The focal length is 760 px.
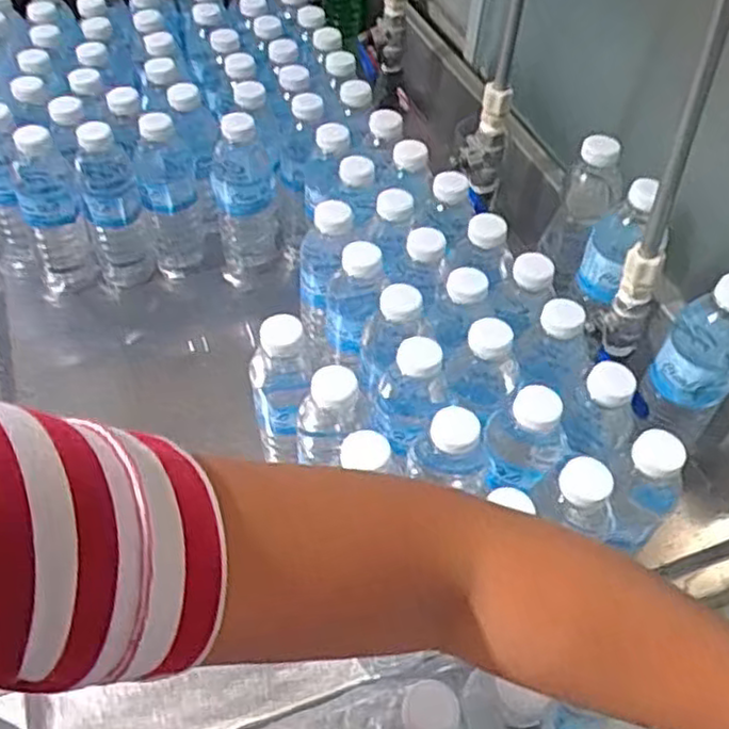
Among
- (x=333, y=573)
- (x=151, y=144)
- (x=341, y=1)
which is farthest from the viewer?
(x=341, y=1)

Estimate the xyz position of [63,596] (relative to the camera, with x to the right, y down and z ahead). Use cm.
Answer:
(-9.6, 7.4, 24.0)

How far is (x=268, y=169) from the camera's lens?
31.93 inches

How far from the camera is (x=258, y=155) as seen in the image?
0.795 m

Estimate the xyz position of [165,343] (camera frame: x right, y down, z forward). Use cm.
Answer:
(-21.2, -2.2, 80.4)

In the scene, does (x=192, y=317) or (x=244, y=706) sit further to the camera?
(x=192, y=317)

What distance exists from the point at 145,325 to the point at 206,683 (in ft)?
1.294

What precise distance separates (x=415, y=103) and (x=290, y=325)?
0.672m

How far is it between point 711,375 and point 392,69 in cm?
65.0

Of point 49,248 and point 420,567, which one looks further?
point 49,248

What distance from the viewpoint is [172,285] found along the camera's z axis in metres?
0.831

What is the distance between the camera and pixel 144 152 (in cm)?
78.4

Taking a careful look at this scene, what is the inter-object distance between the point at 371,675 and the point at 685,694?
0.283 m

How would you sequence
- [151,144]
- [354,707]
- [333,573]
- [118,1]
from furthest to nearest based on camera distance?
[118,1] → [151,144] → [354,707] → [333,573]

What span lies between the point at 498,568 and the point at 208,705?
1.081 ft

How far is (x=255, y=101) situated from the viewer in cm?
79.7

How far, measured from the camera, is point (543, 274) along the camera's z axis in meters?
0.603

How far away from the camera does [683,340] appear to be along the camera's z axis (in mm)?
584

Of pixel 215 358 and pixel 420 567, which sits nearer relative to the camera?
pixel 420 567

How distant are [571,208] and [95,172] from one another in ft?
1.562

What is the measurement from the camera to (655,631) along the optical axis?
32.7 centimetres

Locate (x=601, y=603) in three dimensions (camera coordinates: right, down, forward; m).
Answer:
(0.102, 0.103, 0.324)

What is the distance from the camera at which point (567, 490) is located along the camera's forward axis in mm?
479
